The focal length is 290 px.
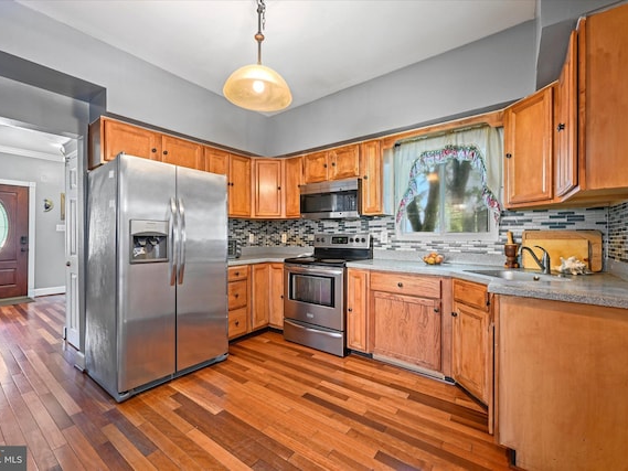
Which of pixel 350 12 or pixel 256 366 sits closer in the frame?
pixel 350 12

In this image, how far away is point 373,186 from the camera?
3.20 m

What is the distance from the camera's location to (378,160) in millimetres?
3181

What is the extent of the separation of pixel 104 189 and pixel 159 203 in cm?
46

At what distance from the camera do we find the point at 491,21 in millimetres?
2271

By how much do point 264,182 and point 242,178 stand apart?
0.99 ft

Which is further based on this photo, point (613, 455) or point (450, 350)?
point (450, 350)

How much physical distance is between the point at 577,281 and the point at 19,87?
4.31m

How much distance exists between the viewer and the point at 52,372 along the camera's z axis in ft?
8.14

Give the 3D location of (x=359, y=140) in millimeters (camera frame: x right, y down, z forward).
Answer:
(499, -1065, 3292)

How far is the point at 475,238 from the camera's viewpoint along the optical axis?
2854 mm

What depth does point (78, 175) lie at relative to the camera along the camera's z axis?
8.93 ft

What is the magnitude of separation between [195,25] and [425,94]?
2.05 meters

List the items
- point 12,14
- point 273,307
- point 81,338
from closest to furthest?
point 12,14, point 81,338, point 273,307

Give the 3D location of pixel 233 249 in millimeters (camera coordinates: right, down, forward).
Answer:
(-1082, 192, 3838)

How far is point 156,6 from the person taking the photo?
6.66 feet

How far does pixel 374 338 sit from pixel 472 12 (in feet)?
9.00

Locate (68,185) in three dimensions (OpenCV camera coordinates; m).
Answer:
(-2.66, -0.54, 3.06)

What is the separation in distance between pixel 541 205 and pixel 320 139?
2.26m

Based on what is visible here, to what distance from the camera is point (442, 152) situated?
3027 mm

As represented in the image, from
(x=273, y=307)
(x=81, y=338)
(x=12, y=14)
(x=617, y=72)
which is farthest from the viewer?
(x=273, y=307)

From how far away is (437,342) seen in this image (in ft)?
8.05

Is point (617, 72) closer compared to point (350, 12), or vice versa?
point (617, 72)
